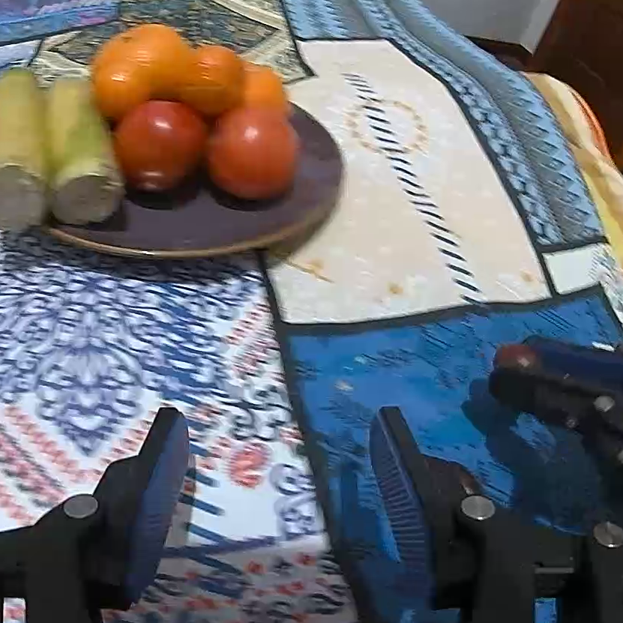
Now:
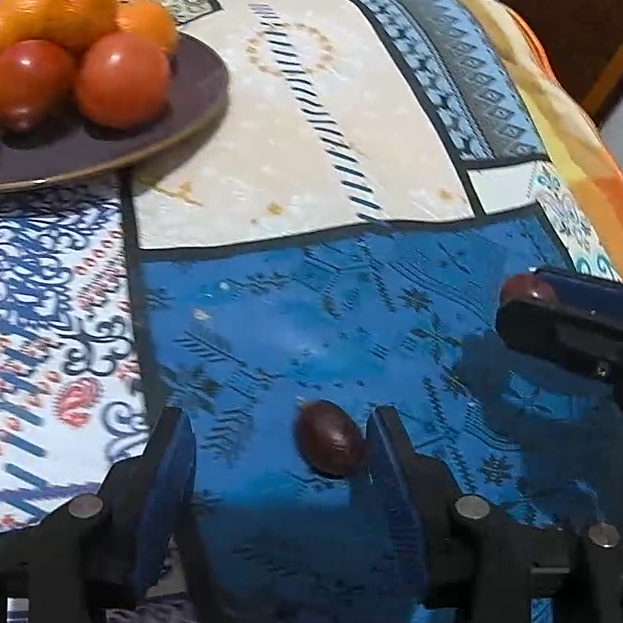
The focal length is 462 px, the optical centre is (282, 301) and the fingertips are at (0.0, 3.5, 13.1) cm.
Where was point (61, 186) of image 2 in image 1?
[206, 256]
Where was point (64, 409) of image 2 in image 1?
[237, 471]
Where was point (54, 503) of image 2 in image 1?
[235, 556]
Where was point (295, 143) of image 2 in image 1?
[403, 224]
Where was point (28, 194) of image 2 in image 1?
[171, 260]
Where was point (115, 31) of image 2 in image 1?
[246, 101]
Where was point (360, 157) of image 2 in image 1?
[459, 241]
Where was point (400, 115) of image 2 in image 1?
[485, 197]
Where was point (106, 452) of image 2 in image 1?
[276, 508]
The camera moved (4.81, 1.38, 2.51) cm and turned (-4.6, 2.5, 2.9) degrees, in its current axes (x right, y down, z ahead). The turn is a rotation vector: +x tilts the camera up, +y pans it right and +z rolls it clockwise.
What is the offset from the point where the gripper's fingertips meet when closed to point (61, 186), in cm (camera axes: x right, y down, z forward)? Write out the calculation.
Same point in image 1: (206, 256)
Lens distortion: too large to triangulate
Estimated depth ≈ 18.3 cm
Right of the camera ≈ -9.8 cm
Down from the camera ≈ -5.1 cm
From the fingertips = (right, down, depth) − fingertips = (-9.8, -5.1, 18.3) − (0.0, 3.5, 13.1) = (-9.8, -8.6, 5.2) cm
Would closing now pinch that exact spot? no
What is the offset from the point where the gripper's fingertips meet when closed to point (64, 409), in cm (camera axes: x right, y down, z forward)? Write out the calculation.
Same point in image 1: (237, 471)
Lens distortion: too large to triangulate
Estimated depth ≈ 12.9 cm
Right of the camera ≈ -6.8 cm
Down from the camera ≈ 3.4 cm
From the fingertips = (right, down, depth) − fingertips = (-6.8, 3.4, 12.9) − (0.0, 3.5, 13.1) = (-6.8, -0.1, -0.2) cm
Would closing now pinch that exact spot? no
